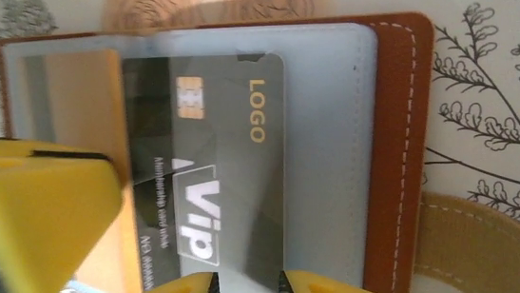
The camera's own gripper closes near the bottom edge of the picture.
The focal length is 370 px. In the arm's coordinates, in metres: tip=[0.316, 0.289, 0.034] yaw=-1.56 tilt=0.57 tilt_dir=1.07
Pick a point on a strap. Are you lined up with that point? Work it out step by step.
Strap: at (473, 248)
Where the gripper would land: (263, 273)
Error right in the picture ~ 0.048 m
Error up in the picture ~ 0.012 m
Picture right, in the arm's axes = (cos(yaw), sin(yaw)) = (cos(-1.56), sin(-1.56)) = (0.011, -1.000)
Picture up, in the arm's axes = (-sin(yaw), cos(yaw)) = (1.000, 0.011)
Move = error right * picture right + error up * picture up = 0.048 * (0.011, -1.000) + 0.012 * (1.000, 0.011) = (0.013, -0.048) m
Target = tip + move = (0.316, 0.289) + (0.013, -0.048) = (0.329, 0.241) m
Length of the move = sqrt(0.013**2 + (-0.048)**2) = 0.050 m
Lined up (within 0.02 m)? 0.050 >= 0.02, so no
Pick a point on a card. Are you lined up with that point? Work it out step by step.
Card: at (205, 115)
Where the gripper would land: (263, 273)
Error right in the picture ~ -0.016 m
Error up in the picture ~ 0.042 m
Picture right, in the arm's axes = (cos(yaw), sin(yaw)) = (cos(-1.56), sin(-1.56)) = (0.011, -1.000)
Picture up, in the arm's axes = (-sin(yaw), cos(yaw)) = (1.000, 0.011)
Move = error right * picture right + error up * picture up = -0.016 * (0.011, -1.000) + 0.042 * (1.000, 0.011) = (0.042, 0.016) m
Target = tip + move = (0.316, 0.289) + (0.042, 0.016) = (0.358, 0.305) m
Length of the move = sqrt(0.042**2 + 0.016**2) = 0.045 m
Lined up (within 0.02 m)? 0.045 >= 0.02, so no
